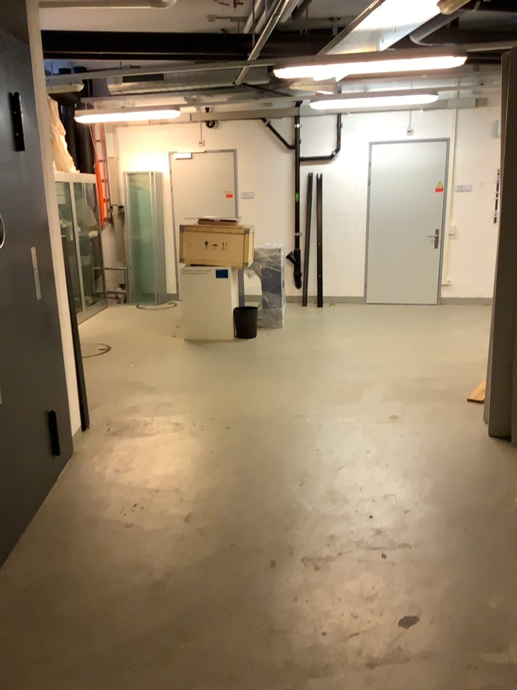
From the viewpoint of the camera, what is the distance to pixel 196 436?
13.5ft

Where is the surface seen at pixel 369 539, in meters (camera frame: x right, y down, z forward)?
(0.56, 1.01, 2.87)

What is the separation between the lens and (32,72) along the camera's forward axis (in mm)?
3164

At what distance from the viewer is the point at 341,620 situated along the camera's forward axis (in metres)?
2.32

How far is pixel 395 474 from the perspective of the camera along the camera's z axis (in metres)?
3.50

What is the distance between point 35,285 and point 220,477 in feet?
5.11

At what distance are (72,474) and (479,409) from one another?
3.05 meters

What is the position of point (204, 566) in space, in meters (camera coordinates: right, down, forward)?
(-0.25, 1.07, 2.68)

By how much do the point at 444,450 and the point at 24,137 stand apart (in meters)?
3.14

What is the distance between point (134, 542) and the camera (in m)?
2.89

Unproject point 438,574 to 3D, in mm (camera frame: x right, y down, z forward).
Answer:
(819, 1067, 2592)

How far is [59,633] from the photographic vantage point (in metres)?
2.28

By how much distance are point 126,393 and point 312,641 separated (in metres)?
3.06

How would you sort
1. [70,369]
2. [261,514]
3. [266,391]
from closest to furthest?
1. [261,514]
2. [70,369]
3. [266,391]

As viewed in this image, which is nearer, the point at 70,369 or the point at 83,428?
the point at 70,369

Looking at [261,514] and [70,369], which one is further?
[70,369]

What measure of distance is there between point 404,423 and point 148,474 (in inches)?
75.0

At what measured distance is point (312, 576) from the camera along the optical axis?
2590 millimetres

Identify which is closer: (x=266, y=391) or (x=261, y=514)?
(x=261, y=514)

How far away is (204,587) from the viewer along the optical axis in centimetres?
253

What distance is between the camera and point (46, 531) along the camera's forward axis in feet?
9.79

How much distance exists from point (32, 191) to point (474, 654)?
9.64 ft

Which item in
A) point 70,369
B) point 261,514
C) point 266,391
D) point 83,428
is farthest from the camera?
point 266,391
